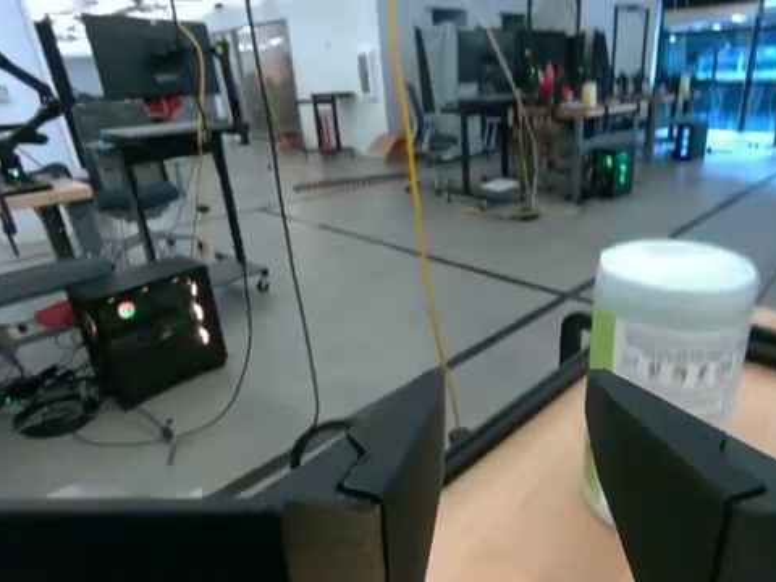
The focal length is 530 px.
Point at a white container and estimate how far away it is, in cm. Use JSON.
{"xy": [666, 364], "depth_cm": 34.1}
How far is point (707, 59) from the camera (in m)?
5.389
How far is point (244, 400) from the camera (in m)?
2.058
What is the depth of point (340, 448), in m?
0.071
